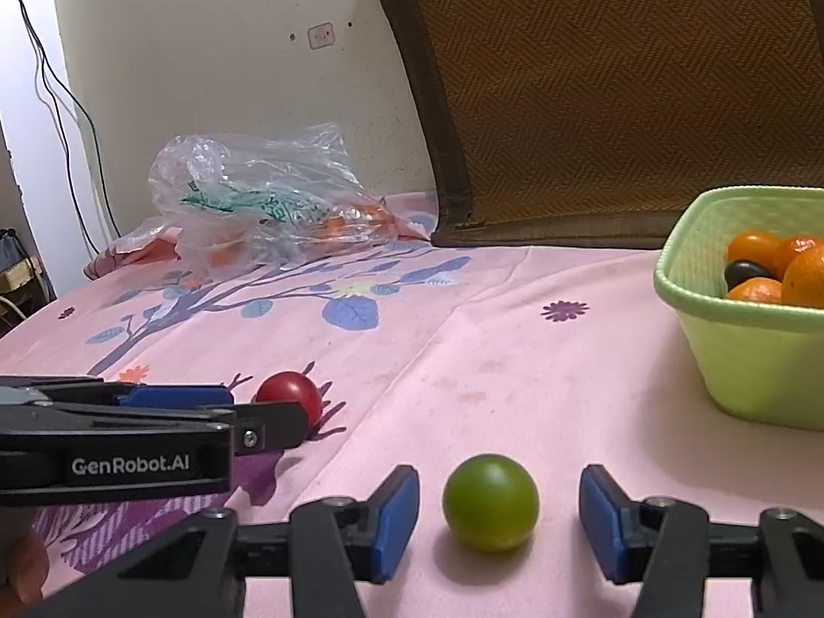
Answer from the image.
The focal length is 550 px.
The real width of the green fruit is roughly 2.8 cm.
